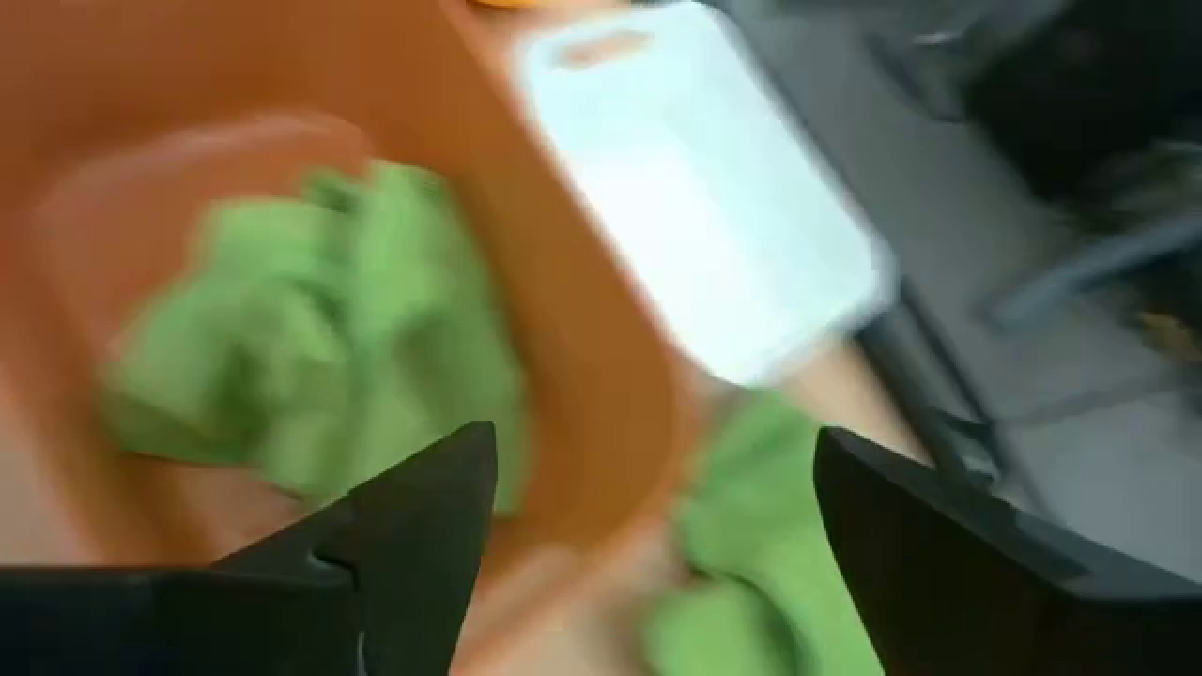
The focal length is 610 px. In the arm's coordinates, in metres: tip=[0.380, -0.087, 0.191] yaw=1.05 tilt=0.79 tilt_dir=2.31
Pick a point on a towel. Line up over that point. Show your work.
Towel: at (322, 348)
Where the gripper would land: (506, 529)
Error right in the image ~ -0.079 m
Error up in the image ~ 0.056 m
Image right, in the arm's axes = (cos(yaw), sin(yaw)) = (cos(1.05), sin(1.05)) = (0.498, 0.867)
Image up, in the arm's axes = (-sin(yaw), cos(yaw)) = (-0.867, 0.498)
Move = error right * image right + error up * image up = -0.079 * (0.498, 0.867) + 0.056 * (-0.867, 0.498) = (-0.088, -0.041) m
Target = tip + move = (0.380, -0.087) + (-0.088, -0.041) = (0.292, -0.128) m
Distance to move = sqrt((-0.088)**2 + (-0.041)**2) = 0.097 m
Lined up to begin with (within 0.02 m)? 0.097 >= 0.02, so no
